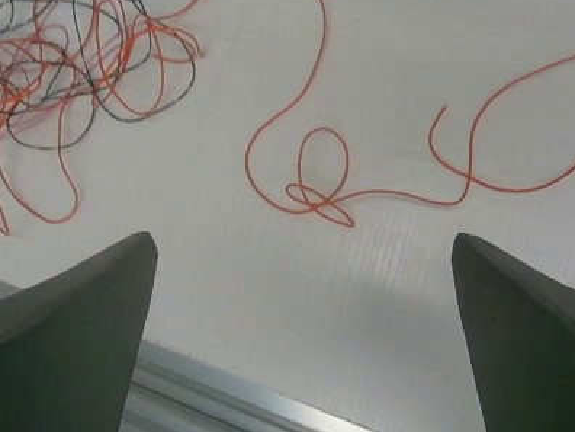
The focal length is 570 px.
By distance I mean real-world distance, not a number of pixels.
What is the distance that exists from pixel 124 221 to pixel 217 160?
0.084 m

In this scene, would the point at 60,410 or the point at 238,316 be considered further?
the point at 238,316

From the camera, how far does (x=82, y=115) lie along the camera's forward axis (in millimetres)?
442

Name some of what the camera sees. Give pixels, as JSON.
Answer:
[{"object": "strand", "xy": [317, 165]}]

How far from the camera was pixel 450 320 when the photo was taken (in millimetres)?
356

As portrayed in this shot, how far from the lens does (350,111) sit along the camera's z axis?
38.7 centimetres

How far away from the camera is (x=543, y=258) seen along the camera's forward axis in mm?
345

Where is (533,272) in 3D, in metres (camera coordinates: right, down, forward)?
(0.048, 0.011, 0.110)

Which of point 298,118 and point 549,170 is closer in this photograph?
point 549,170

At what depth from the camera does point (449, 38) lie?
374 mm

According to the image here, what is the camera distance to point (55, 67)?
1.488ft

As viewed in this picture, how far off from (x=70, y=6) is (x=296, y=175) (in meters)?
0.241

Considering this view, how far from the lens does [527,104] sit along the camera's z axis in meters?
0.357

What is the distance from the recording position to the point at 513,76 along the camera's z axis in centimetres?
36.1

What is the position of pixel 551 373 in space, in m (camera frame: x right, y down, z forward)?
(0.042, 0.025, 0.091)

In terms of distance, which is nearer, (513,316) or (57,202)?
(513,316)

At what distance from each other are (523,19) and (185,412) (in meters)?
0.349

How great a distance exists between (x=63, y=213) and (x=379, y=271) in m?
0.244
